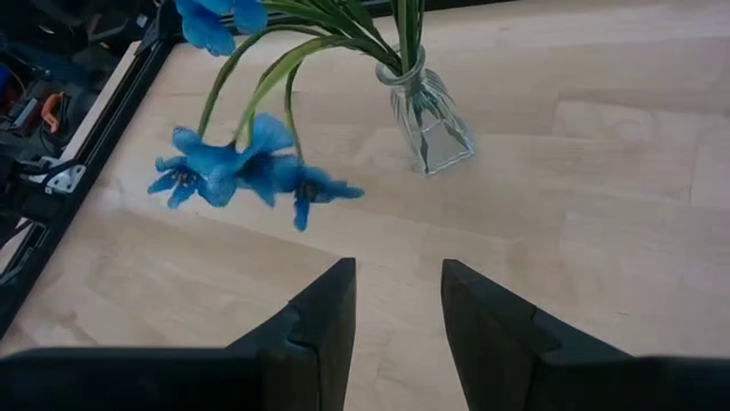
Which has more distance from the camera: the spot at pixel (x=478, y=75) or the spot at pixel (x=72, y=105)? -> the spot at pixel (x=72, y=105)
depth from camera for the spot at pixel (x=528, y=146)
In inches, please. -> 12.2 in
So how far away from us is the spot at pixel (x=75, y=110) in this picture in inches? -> 55.8 in
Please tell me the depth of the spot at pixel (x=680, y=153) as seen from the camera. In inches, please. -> 10.1 in
